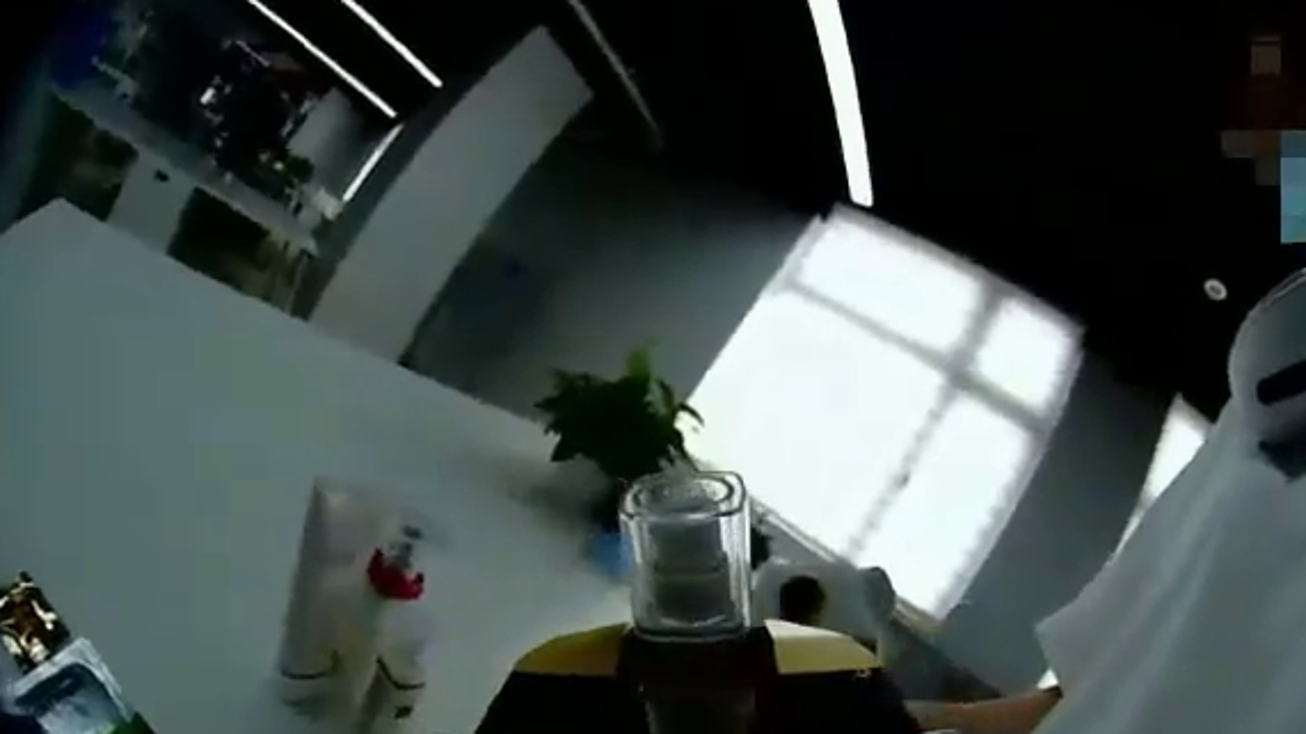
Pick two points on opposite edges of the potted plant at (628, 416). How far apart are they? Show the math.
True size ~ 30.9 cm
Edge pixels: (556, 440), (681, 400)
Size in the image = sqrt((681 - 556)**2 + (440 - 400)**2) = 131 px
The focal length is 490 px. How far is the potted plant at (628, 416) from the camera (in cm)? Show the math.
Distance from the camera = focal length * true size / size in the image = 490 * 30.9 / 131 = 115.6 cm
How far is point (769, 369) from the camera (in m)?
2.508
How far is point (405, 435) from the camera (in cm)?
79.9
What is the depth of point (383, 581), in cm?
25.1
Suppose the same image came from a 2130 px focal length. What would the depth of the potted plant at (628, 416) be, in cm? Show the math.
Distance from the camera = focal length * true size / size in the image = 2130 * 30.9 / 131 = 502.4 cm
